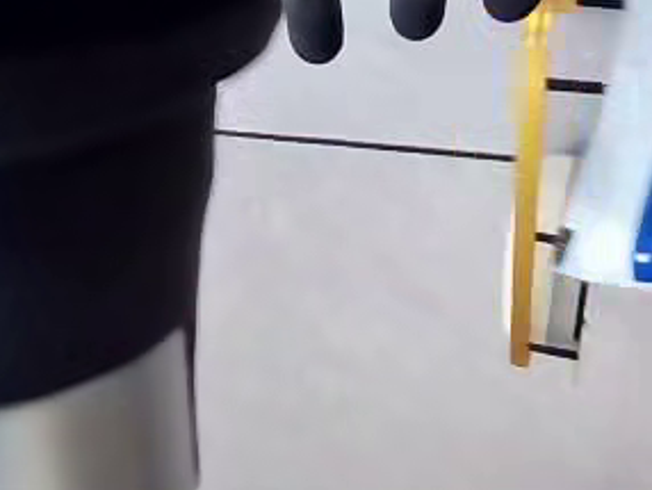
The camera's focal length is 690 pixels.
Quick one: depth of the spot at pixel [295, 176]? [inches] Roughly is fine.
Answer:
Its depth is about 26 in.
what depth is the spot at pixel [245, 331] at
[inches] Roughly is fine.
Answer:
It's 33 in away.
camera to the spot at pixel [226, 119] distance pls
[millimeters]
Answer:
Maybe 675 mm.
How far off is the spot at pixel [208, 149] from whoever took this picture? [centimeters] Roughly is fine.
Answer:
Maybe 7 cm.
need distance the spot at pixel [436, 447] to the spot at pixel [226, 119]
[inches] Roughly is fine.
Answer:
About 18 in, straight-line.
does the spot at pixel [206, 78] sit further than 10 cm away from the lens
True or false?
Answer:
false
